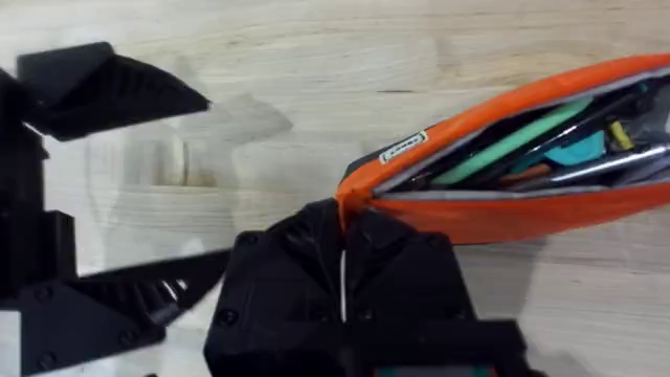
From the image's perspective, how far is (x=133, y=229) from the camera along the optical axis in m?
0.401

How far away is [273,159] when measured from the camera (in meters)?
0.362

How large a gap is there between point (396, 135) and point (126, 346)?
242mm

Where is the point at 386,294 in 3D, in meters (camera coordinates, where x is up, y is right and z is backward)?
(-0.039, 0.017, -0.134)

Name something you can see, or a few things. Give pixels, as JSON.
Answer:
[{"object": "open bag", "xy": [503, 199]}]

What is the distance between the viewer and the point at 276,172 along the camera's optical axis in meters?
0.359

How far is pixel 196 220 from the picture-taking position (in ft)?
1.248

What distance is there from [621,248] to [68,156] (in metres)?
0.542

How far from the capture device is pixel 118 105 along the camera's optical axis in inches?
9.11

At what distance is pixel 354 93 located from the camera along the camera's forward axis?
344 mm

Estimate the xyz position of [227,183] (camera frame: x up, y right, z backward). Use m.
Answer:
(-0.001, -0.109, -0.374)

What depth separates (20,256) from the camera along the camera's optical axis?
19.2 centimetres

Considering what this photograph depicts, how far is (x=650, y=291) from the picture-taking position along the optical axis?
0.268 meters

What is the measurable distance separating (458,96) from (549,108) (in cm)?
9.1

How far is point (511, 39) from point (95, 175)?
17.20 inches

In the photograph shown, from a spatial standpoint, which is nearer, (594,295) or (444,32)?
(594,295)

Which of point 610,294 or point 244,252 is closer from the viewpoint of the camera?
point 244,252
